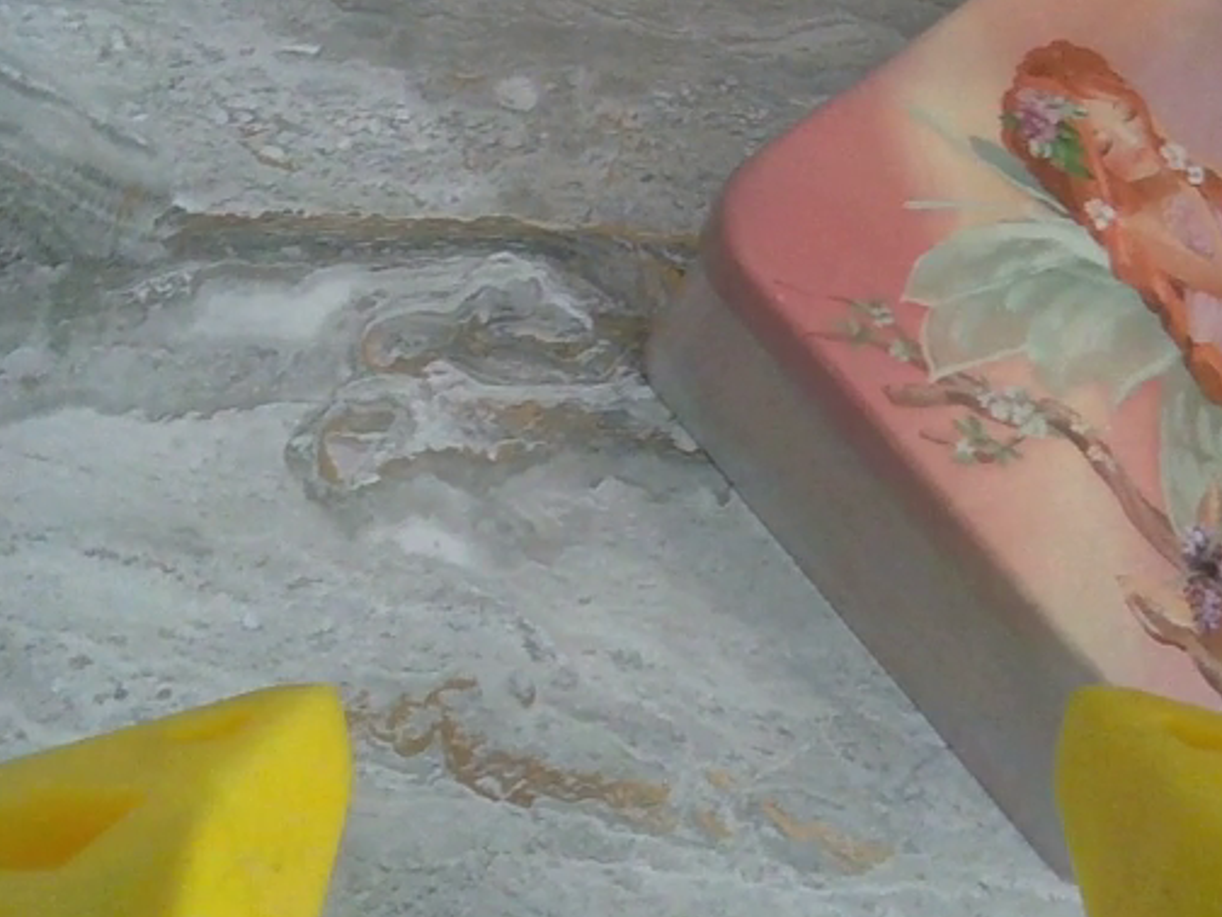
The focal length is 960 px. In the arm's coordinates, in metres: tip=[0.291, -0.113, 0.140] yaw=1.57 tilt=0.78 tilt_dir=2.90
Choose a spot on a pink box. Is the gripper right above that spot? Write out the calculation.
Pink box: pixel (1060, 338)
Going straight down, the gripper lands at: (571, 706)
Gap right in the picture ~ 0.071 m
Gap up in the picture ~ 0.061 m
Picture right, in the arm's axes = (cos(yaw), sin(yaw)) = (cos(1.57), sin(1.57)) = (0.001, 1.000)
Picture up, in the arm's axes = (-sin(yaw), cos(yaw)) = (-1.000, 0.001)
Move = gap right * picture right + gap up * picture up = 0.071 * (0.001, 1.000) + 0.061 * (-1.000, 0.001) = (-0.061, 0.071) m
Goal = tip + move = (0.291, -0.113) + (-0.061, 0.071) = (0.230, -0.042) m
Length of the move = sqrt((-0.061)**2 + 0.071**2) = 0.094 m
Lined up (within 0.02 m)? 0.094 >= 0.02, so no
